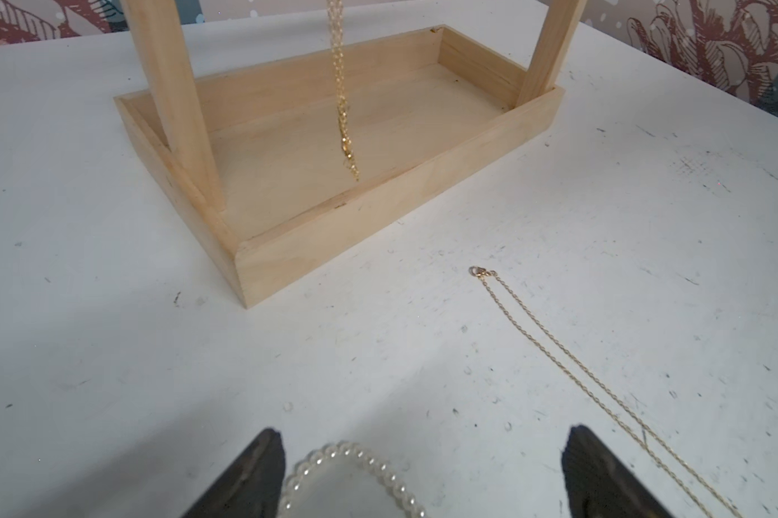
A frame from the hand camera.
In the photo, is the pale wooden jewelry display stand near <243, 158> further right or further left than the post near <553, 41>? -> left
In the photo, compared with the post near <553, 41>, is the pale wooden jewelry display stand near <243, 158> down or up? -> down
